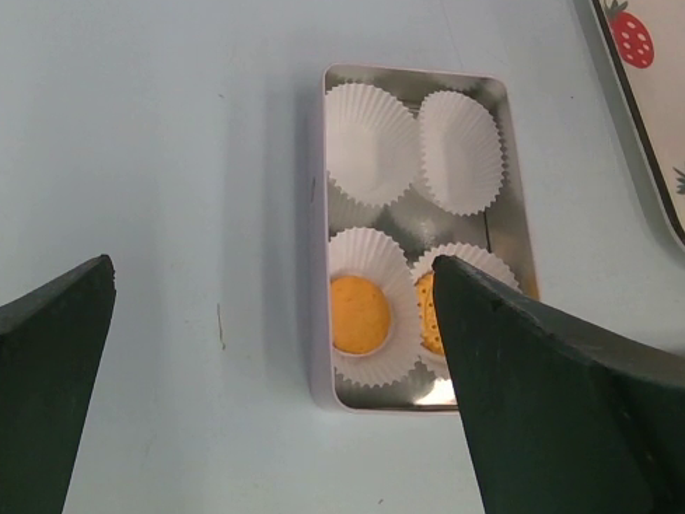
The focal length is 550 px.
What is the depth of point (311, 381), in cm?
29.7
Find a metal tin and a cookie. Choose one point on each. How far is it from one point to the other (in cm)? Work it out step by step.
Metal tin: at (318, 289), depth: about 29.4 cm
Cookie: at (360, 310), depth: about 30.8 cm
Difference in the image plane: about 2.8 cm
Depth difference = 30.8 - 29.4 = 1.4 cm
Distance = sqrt(difference in the image plane^2 + depth difference^2) = sqrt(2.8^2 + 1.4^2) = 3.1 cm
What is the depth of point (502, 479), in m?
0.105
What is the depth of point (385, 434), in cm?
29.6
